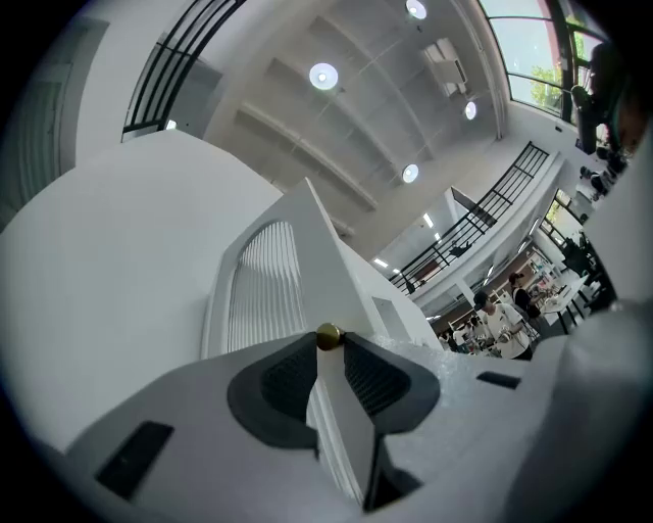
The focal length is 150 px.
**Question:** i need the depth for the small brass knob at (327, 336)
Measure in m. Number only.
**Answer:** 0.11

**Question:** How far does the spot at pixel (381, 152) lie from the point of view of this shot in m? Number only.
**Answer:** 4.23

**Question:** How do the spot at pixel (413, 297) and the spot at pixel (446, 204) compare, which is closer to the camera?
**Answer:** spot at pixel (413, 297)

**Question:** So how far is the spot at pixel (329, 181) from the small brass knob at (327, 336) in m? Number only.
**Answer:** 5.26

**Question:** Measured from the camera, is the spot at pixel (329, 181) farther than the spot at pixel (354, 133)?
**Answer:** Yes

